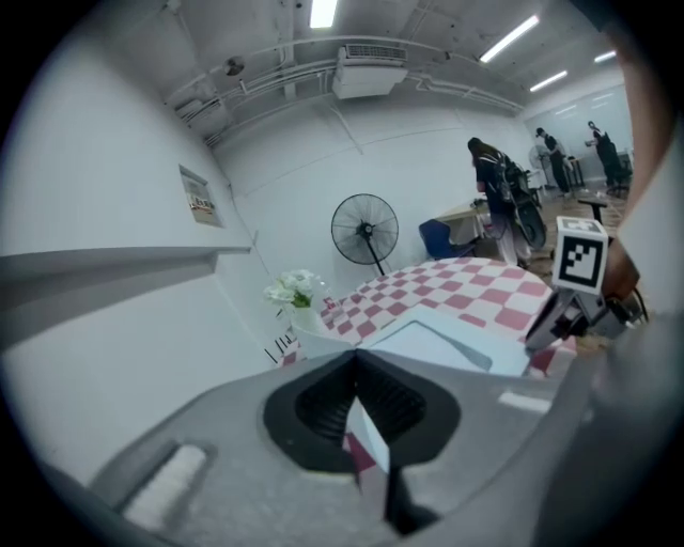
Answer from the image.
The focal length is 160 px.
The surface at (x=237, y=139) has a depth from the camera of 146 cm.
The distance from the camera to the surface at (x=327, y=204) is 184 cm.
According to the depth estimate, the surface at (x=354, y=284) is 201 cm from the camera.
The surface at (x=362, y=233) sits 167 cm from the camera.
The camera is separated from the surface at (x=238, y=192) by 160 cm.
